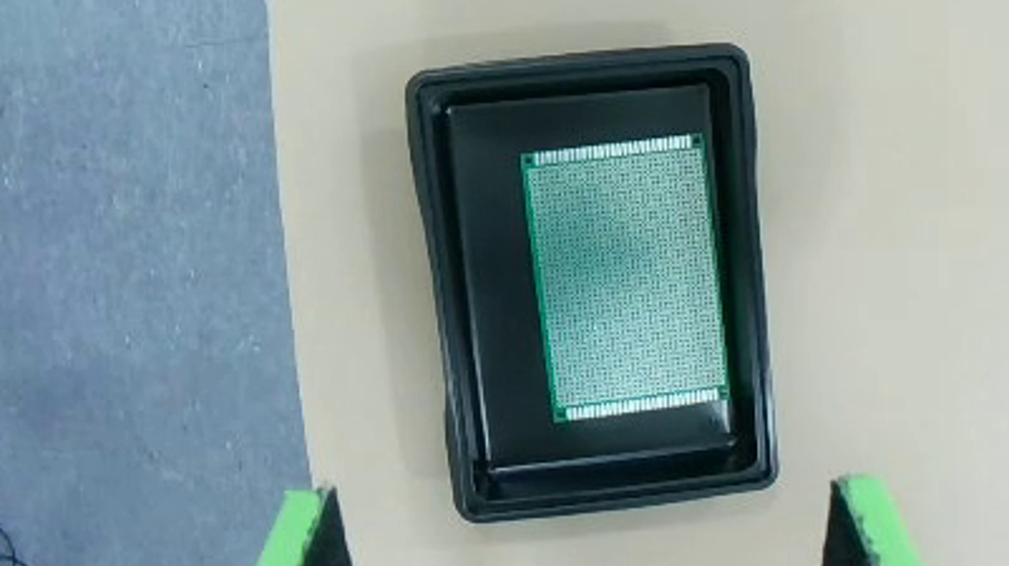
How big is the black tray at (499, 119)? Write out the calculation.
Actual span ≈ 19.0 cm
Edges: (573, 57), (623, 507)
Span in the image = √((623 - 573)² + (507 - 57)²) = 453 px
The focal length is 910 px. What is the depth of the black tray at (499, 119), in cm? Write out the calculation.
Depth = focal length · actual span / span in the image = 910 · 19.0 / 453 = 38.2 cm
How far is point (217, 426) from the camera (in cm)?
127.3
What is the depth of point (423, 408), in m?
0.395
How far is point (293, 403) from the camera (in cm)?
128.1
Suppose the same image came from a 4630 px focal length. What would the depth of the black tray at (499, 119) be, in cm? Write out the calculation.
Depth = focal length · actual span / span in the image = 4630 · 19.0 / 453 = 194.2 cm
